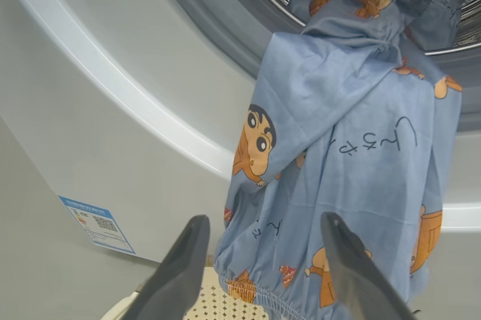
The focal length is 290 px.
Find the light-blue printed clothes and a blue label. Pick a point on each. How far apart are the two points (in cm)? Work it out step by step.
Light-blue printed clothes: at (353, 141), depth ≈ 16.0 cm
Blue label: at (97, 223), depth ≈ 32.9 cm
Difference in the image plane ≈ 25.3 cm
Depth difference = 32.9 − 16.0 = 16.9 cm
Total distance = √(difference in the image plane² + depth difference²) = √(25.3² + 16.9²) = 30.4 cm
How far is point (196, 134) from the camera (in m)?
0.213
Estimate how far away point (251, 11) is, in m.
0.152
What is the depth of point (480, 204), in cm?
21.5
